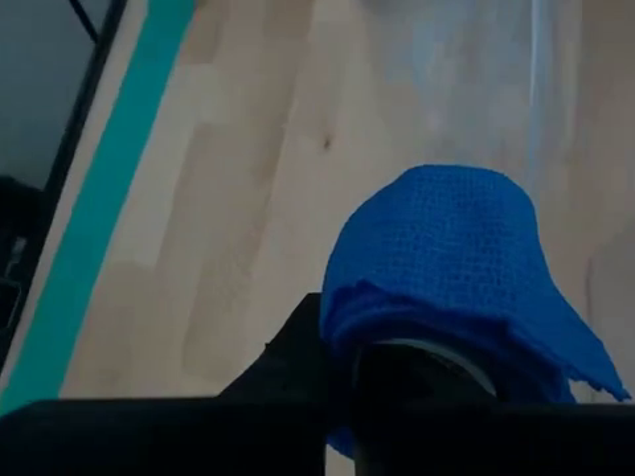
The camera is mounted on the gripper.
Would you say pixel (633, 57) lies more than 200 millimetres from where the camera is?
yes

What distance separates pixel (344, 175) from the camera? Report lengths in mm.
The camera is 338 millimetres from pixel (344, 175).

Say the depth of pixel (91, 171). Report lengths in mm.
Roughly 378 millimetres.

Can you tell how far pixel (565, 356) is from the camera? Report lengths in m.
About 0.078 metres from the camera.

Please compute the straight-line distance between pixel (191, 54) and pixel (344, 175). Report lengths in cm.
roughly 19.4 centimetres

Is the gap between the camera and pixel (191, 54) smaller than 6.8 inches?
no

